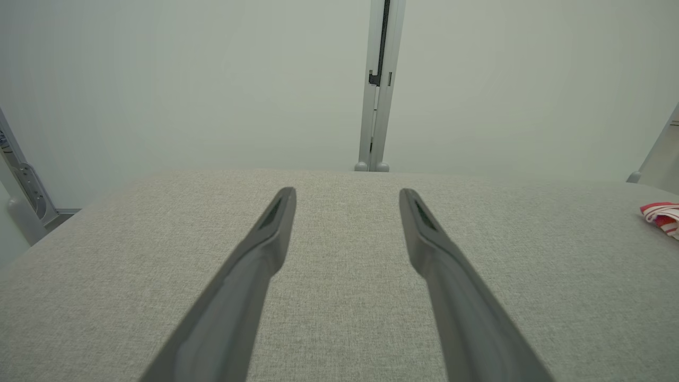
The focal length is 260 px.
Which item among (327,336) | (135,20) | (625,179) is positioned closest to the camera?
(327,336)

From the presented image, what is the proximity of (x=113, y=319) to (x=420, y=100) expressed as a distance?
74.9 cm

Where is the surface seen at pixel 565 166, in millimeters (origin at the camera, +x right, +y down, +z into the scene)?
(763, -49, 858)

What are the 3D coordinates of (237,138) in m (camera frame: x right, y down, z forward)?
(-0.297, -0.124, 0.748)

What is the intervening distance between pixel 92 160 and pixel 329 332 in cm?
93.4

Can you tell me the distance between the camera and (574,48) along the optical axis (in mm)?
676

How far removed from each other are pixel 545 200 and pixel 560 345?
266 millimetres

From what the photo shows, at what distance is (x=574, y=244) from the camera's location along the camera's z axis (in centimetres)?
30.4

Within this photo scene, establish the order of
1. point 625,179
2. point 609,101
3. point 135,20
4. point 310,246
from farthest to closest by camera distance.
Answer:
point 625,179
point 609,101
point 135,20
point 310,246

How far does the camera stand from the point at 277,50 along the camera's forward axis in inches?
25.43

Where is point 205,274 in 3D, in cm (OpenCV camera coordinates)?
(-13.2, 9.1, 24.9)

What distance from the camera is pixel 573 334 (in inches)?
8.12

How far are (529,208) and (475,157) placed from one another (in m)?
0.49

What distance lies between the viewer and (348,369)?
0.600 feet

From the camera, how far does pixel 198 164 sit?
77.2 cm

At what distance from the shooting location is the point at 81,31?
588 millimetres

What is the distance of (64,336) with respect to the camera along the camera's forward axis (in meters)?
0.19

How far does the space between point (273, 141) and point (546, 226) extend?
25.81 inches

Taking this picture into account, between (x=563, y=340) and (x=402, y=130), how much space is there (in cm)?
63.2

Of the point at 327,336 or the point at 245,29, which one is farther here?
the point at 245,29

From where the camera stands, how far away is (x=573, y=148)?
0.83 m

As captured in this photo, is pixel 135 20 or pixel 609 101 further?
pixel 609 101
